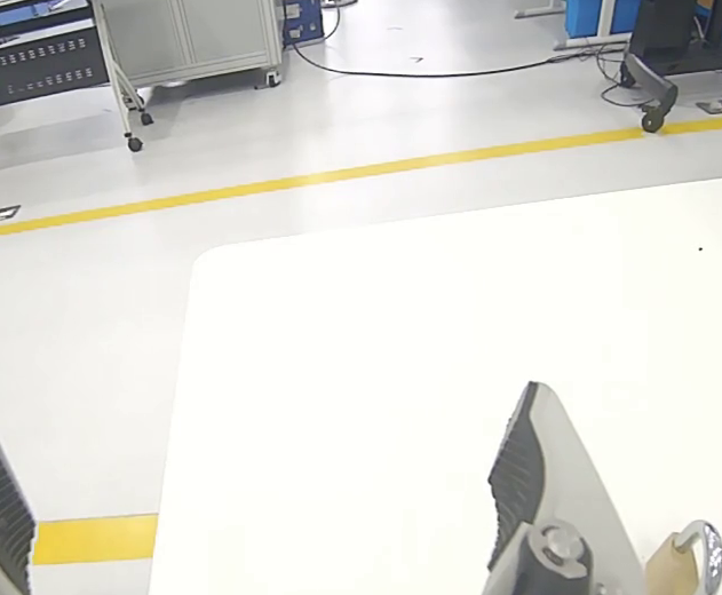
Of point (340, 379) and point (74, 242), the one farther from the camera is point (74, 242).
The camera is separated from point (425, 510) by 0.31m.
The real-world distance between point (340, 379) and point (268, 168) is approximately 2.00m.
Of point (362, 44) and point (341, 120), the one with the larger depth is point (362, 44).
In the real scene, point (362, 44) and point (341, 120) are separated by 1.13m, point to point.
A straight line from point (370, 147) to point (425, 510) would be 2.15m long.
